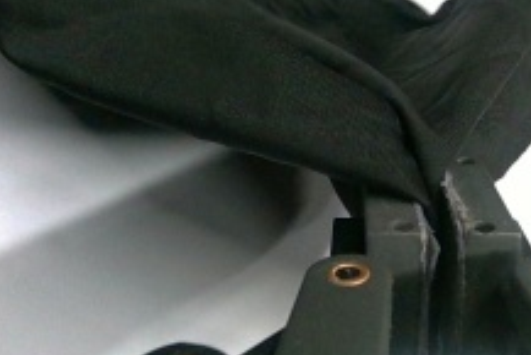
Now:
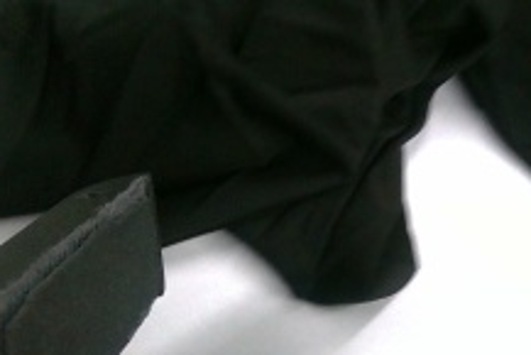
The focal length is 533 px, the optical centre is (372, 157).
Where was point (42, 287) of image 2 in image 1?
on the gripper
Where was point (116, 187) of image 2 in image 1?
on the gripper
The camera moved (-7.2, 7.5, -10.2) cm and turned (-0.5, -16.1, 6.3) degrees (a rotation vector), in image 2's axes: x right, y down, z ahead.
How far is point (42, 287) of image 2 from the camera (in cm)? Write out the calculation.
Match in image 1: it moves with the camera, so can't triangulate
Estimated depth ~ 6.0 cm
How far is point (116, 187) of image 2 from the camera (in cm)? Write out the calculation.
Match in image 1: it moves with the camera, so can't triangulate
Estimated depth ~ 8.0 cm
